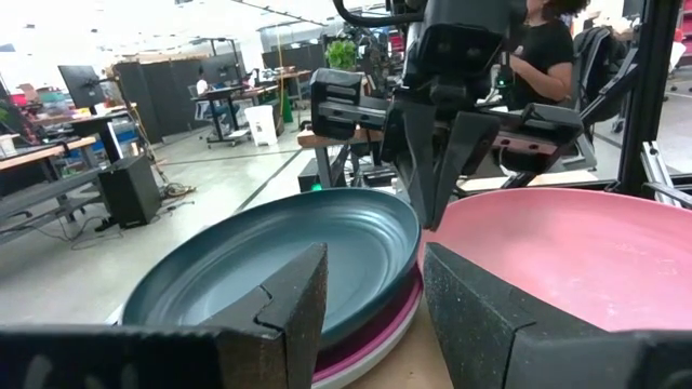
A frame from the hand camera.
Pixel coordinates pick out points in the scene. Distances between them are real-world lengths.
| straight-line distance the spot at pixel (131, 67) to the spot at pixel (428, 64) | 6.12m |
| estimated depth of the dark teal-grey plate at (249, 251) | 0.30m |
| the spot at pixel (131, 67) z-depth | 5.10m |
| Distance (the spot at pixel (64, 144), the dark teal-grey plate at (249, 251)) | 4.11m |
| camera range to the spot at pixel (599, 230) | 0.24m |
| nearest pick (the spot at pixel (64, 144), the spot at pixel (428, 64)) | the spot at pixel (428, 64) |
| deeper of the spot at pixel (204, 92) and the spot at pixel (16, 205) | the spot at pixel (204, 92) |
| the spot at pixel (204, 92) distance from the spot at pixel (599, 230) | 5.99m |
